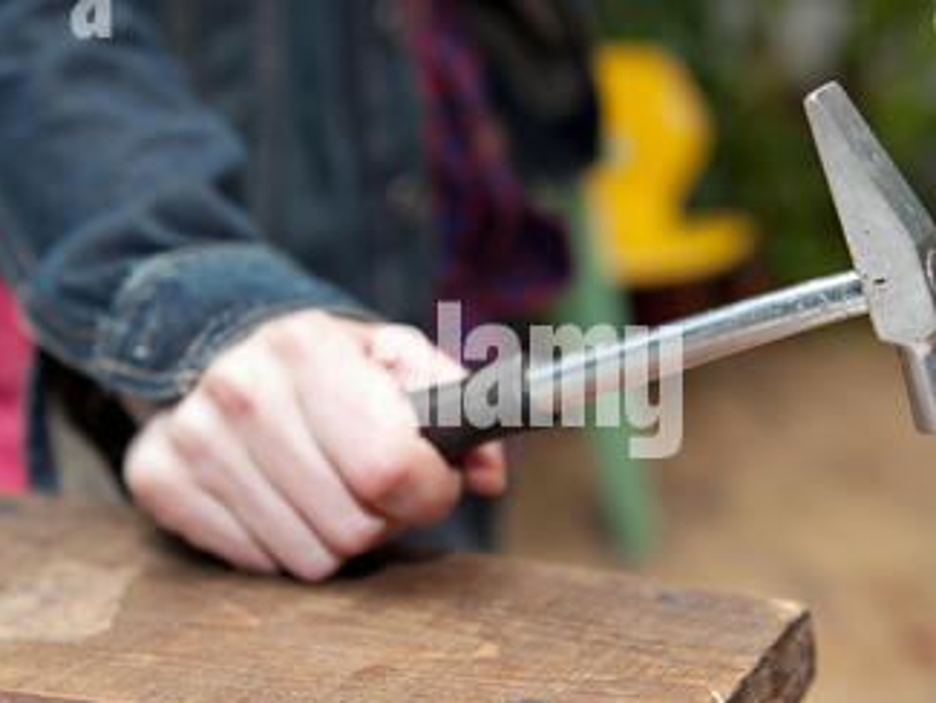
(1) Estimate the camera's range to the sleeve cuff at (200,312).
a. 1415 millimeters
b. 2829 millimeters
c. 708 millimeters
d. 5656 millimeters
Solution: c
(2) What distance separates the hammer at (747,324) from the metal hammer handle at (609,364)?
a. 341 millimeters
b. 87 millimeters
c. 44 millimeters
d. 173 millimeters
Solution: c
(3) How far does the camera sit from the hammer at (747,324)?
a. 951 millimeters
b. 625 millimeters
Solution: b
